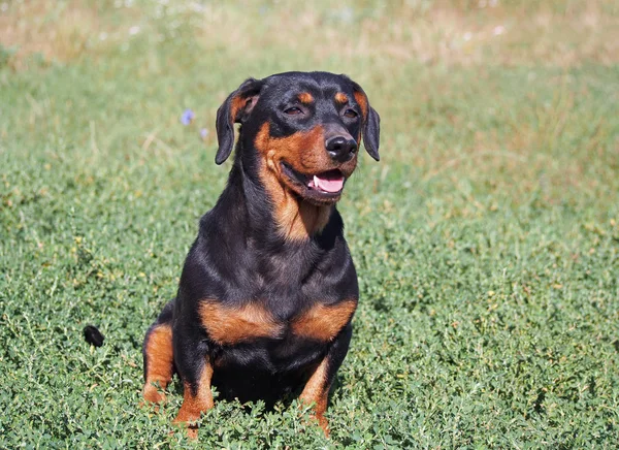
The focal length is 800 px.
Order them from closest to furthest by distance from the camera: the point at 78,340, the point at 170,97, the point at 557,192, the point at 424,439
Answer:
the point at 424,439
the point at 78,340
the point at 557,192
the point at 170,97

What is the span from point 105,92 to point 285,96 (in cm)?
679

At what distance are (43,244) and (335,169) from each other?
2.72 metres

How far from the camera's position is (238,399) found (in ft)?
13.8

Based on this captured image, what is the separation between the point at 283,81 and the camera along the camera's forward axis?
421cm

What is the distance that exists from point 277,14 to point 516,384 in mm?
11167

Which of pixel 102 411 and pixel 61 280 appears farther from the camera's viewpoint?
pixel 61 280

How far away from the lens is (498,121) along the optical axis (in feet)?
31.7

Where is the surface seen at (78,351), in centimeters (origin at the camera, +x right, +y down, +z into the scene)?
(-129, 71, 447)

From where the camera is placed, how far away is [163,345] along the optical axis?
447 cm

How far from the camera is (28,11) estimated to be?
1207 cm

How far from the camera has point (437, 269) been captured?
570 centimetres

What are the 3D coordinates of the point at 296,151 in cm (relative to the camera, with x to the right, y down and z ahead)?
(-6, -36, 388)

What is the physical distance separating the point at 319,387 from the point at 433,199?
3432mm

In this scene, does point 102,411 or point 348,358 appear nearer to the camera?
point 102,411

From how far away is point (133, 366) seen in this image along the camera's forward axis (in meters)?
4.53

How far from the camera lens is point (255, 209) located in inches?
160

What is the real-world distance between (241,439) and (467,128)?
6.60 m

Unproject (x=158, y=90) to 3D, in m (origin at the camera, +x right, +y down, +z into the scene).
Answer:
(-1.99, -1.77, 10.51)

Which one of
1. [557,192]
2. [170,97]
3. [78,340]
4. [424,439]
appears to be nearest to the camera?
[424,439]

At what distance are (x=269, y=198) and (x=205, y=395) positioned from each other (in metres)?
1.03

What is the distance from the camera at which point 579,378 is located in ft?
15.1

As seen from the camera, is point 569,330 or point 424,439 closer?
point 424,439
